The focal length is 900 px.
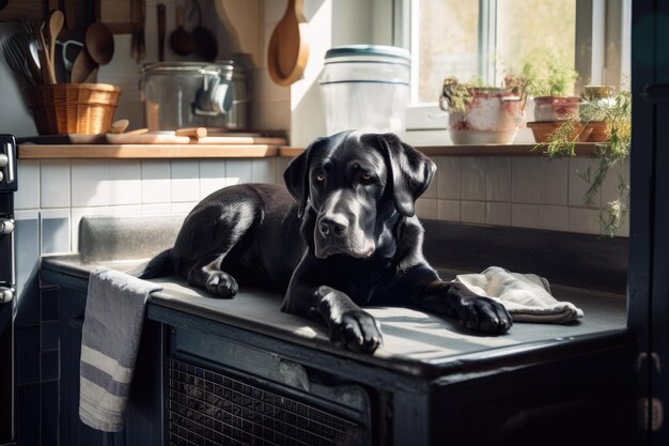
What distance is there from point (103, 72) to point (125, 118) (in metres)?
0.16

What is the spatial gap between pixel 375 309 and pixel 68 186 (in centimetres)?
107

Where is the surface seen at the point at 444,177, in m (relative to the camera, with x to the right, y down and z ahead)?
(0.28, -0.12, 2.29)

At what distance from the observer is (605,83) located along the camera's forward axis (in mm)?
2104

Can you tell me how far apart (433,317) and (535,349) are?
29 centimetres

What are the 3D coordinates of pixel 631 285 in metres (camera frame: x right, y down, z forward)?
(0.49, 0.10, 1.49)

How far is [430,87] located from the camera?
264 centimetres

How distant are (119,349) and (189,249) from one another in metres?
0.30

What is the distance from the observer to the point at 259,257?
207 centimetres

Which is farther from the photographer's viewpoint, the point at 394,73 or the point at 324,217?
the point at 394,73

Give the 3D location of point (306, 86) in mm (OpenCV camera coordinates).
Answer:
(-85, -409, 2682)

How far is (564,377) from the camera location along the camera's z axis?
1.40 metres

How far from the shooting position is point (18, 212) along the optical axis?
7.48ft

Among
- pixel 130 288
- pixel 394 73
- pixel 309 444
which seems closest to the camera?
pixel 309 444

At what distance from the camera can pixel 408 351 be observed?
4.29 ft

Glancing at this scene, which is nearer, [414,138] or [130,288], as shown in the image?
[130,288]

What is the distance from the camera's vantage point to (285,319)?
5.23 feet

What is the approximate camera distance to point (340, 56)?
245 cm

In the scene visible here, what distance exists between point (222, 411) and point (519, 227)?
0.81 metres

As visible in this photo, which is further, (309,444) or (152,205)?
(152,205)

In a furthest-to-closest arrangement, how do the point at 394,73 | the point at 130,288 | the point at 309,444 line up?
1. the point at 394,73
2. the point at 130,288
3. the point at 309,444

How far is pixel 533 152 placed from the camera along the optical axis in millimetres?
2008

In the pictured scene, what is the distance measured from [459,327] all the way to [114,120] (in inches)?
63.5
